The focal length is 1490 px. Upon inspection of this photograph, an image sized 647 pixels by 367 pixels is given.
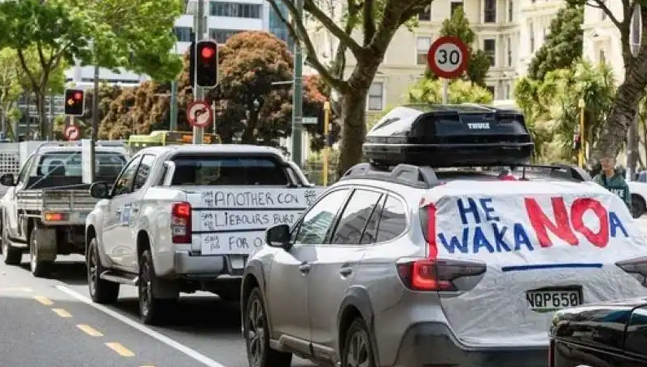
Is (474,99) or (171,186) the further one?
(474,99)

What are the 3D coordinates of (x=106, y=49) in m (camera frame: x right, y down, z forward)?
(-6.29, -3.89, 43.06)

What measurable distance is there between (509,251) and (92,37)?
3563 centimetres

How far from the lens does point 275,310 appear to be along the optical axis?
35.1ft

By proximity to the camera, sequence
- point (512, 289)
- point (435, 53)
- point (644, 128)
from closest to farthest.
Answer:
point (512, 289) < point (435, 53) < point (644, 128)

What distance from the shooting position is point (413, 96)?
7619cm

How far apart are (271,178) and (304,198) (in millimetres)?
1025

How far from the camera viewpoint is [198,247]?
14289 millimetres

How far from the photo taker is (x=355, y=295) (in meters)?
8.97

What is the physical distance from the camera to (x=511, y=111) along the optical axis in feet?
35.6

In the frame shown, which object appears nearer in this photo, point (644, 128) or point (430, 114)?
point (430, 114)

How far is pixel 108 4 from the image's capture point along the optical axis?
1841 inches

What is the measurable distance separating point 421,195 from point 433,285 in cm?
65

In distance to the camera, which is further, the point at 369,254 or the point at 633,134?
the point at 633,134

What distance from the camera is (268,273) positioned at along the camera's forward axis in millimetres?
10883

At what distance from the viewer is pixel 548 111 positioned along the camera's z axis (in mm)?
66004

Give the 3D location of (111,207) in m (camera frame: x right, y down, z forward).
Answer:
(-2.40, 0.28, 16.86)

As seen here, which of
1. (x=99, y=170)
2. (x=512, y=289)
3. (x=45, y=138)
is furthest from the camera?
(x=45, y=138)

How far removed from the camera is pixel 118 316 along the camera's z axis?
52.8 ft

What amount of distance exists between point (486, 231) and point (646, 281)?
1004 millimetres

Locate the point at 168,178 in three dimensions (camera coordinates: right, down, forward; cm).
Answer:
(-160, -5, 1532)

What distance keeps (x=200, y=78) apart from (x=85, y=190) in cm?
790

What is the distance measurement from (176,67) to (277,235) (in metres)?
39.0
